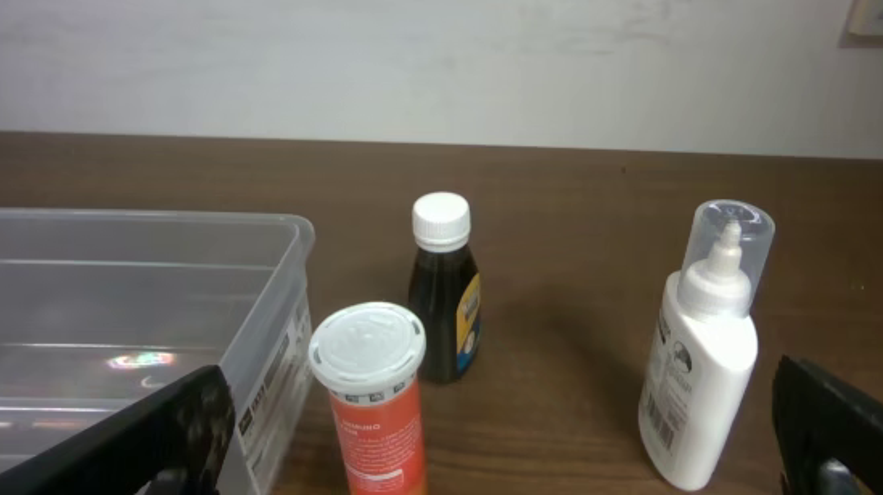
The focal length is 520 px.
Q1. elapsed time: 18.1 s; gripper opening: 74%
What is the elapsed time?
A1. The elapsed time is 18.1 s.

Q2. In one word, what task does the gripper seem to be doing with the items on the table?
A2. Sorting

Q3. Give me the width of the white cap at x=441, y=222, please. In inches, please. Use a full sentence.
A3. A grasp on the white cap at x=441, y=222 requires a jaw opening of about 1.2 inches.

Q4. distance camera the white cap at x=441, y=222
In inches, please. Use a full sentence.
A4. In camera coordinates, the white cap at x=441, y=222 has a depth of 10.3 inches.

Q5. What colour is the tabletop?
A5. The tabletop is brown.

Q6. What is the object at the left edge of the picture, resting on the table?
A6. It is a clear plastic container.

